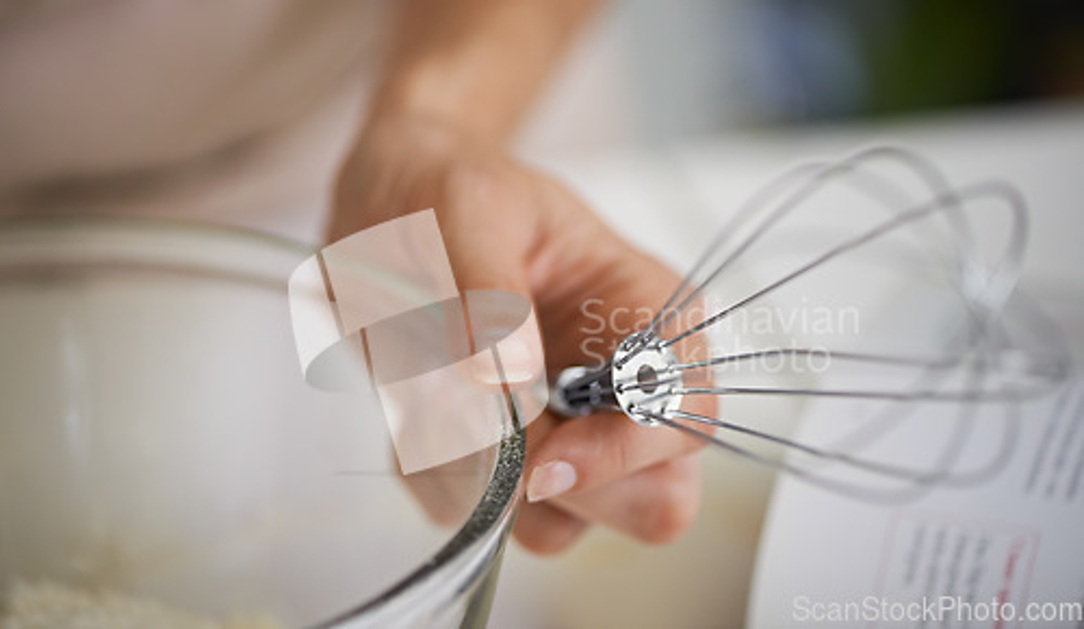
Compute the depth of the metal whisk at pixel [863, 365] in camera coordinates. Report lengths in meters. Roughly is fine.
Answer:
0.45
